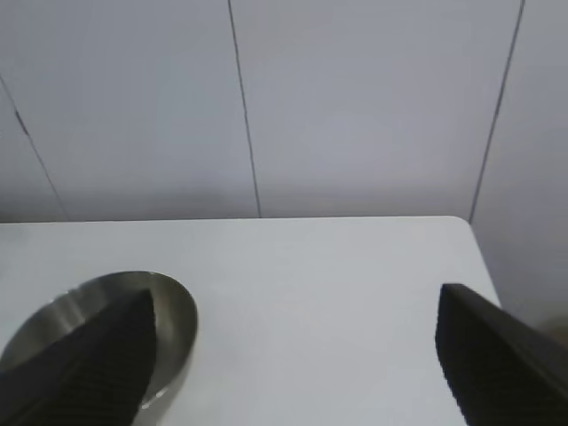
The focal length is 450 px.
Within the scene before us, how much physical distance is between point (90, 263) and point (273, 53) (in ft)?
1.461

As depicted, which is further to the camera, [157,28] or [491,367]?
[157,28]

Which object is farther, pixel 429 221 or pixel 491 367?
pixel 429 221

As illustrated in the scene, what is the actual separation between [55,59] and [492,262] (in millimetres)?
846

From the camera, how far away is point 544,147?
728 millimetres

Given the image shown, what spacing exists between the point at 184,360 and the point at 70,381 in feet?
1.563

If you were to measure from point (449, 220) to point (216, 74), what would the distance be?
0.452 metres

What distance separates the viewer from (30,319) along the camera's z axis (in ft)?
1.835

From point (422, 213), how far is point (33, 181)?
0.726 m

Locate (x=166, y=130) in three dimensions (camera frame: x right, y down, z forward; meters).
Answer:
(-0.202, -0.123, 0.766)

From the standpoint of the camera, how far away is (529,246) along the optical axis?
856 millimetres

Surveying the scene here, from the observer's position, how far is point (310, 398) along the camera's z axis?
1.740 ft

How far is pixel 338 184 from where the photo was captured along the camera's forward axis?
0.803 metres

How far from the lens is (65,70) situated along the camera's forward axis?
2.368ft

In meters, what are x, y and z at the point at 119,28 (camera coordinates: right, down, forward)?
(-0.245, -0.255, 0.672)

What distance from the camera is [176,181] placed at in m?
0.828

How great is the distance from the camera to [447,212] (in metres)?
0.827

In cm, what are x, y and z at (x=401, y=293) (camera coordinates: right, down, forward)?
(16.4, 12.9, 65.2)

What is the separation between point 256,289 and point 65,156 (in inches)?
17.14

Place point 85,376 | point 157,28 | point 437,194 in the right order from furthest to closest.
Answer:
point 437,194 → point 157,28 → point 85,376

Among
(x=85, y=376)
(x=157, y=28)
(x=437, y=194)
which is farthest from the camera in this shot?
(x=437, y=194)

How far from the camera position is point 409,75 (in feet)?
2.216
